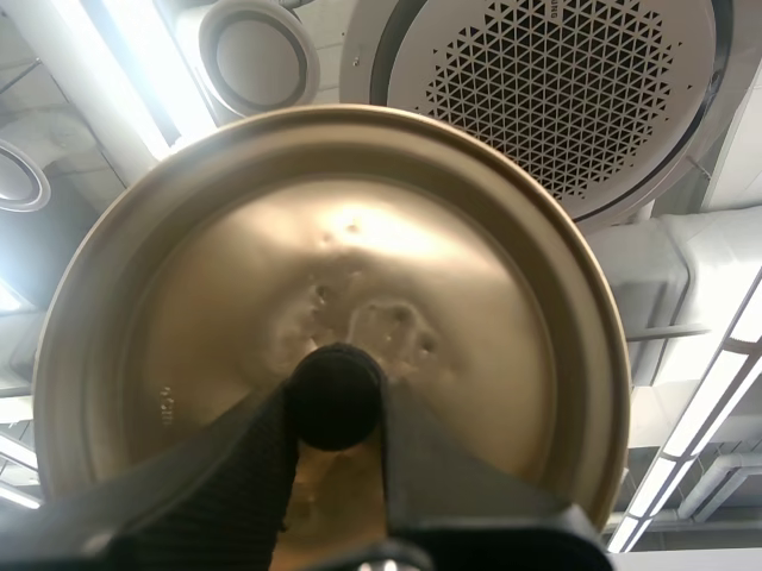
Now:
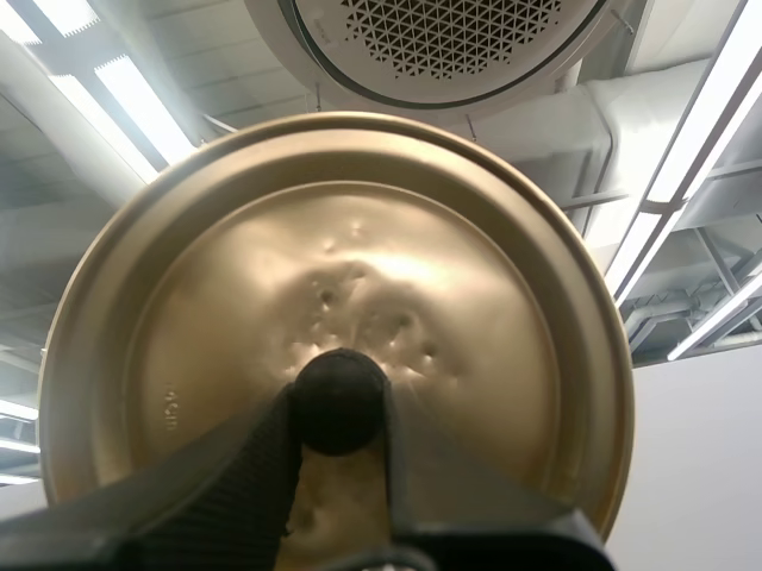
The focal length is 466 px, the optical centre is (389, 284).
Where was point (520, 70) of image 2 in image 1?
[596, 203]
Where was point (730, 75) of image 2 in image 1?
out of view
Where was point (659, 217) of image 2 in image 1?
[745, 357]
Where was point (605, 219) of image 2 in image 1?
[683, 353]
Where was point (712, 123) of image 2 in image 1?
out of view
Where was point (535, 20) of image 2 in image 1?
[610, 162]
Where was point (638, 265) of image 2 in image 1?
[723, 407]
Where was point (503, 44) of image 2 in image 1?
[578, 181]
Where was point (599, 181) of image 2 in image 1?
[675, 314]
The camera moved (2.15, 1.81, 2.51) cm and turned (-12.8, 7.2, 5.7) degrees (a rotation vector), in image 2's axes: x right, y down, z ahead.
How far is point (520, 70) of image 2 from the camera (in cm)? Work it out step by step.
Match in image 1: (596, 203)
Lens distortion: small
With the camera's turn undone = (596, 203) rotated by (12.8, -7.2, -5.7) degrees = (527, 78)
Shift in y = 78 - 70 = 8 px, too small to triangulate
Depth ≈ 123.8 cm
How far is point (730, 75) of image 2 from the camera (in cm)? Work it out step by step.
Match in image 1: out of view, so can't triangulate
Depth ≈ 115.7 cm
